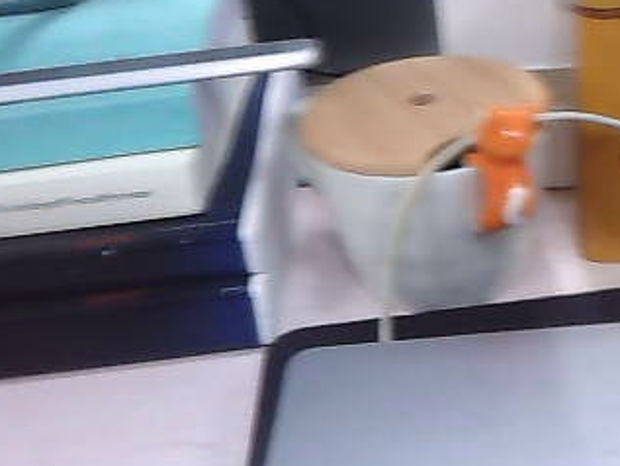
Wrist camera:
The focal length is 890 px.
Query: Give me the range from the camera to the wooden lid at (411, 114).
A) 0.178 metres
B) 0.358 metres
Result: B
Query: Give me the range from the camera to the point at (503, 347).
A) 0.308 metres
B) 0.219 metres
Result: A
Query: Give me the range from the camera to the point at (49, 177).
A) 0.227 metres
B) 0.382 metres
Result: B
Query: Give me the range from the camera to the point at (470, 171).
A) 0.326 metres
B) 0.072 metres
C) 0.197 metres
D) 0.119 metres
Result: A
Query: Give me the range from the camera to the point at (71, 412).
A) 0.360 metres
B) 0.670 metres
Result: A
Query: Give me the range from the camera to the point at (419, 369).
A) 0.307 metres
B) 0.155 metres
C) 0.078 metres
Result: A
